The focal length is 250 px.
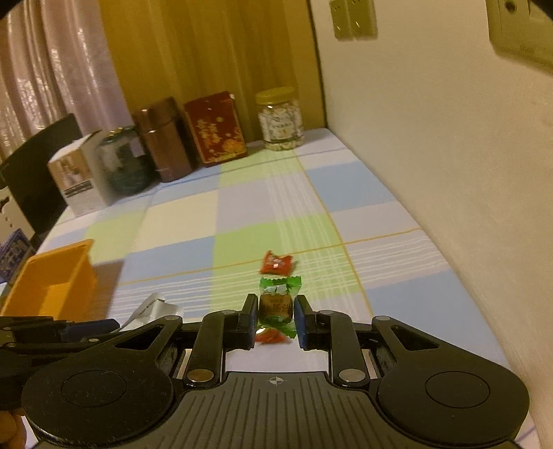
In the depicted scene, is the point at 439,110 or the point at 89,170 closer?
the point at 439,110

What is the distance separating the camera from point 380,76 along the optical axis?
0.310m

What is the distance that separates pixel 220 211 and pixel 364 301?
0.946 feet

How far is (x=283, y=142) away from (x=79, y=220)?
0.576 m

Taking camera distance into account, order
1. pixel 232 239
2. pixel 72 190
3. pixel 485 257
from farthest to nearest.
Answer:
1. pixel 72 190
2. pixel 232 239
3. pixel 485 257

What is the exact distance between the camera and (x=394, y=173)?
37.5cm

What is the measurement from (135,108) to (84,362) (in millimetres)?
692

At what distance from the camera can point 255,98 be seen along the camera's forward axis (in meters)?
0.539

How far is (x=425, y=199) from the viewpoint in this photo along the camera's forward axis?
0.303 m

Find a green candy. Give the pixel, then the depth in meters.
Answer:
[276, 304], 0.138 meters

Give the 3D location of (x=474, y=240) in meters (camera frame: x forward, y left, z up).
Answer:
(0.216, -0.214, -0.001)

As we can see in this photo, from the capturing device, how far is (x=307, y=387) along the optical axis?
0.175ft

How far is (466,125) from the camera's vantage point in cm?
18.3

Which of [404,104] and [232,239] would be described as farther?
[232,239]

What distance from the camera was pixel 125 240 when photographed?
1.459ft

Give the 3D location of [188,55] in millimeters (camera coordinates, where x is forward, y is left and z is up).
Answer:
(483, 209, 445)

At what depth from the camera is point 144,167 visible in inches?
22.44

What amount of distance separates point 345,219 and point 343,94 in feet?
1.011
